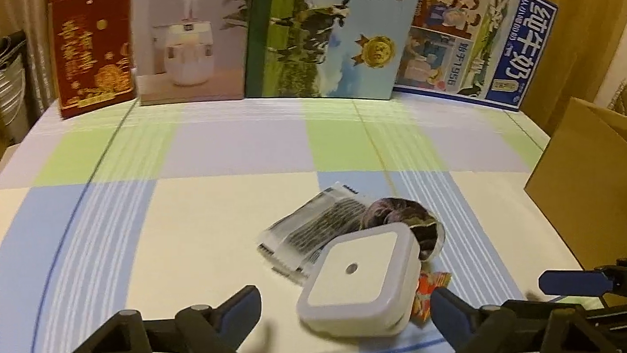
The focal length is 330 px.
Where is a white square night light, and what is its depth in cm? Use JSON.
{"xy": [362, 282], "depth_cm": 17.1}
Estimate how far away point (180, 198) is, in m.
0.25
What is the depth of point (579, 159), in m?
0.27
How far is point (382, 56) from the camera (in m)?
0.40
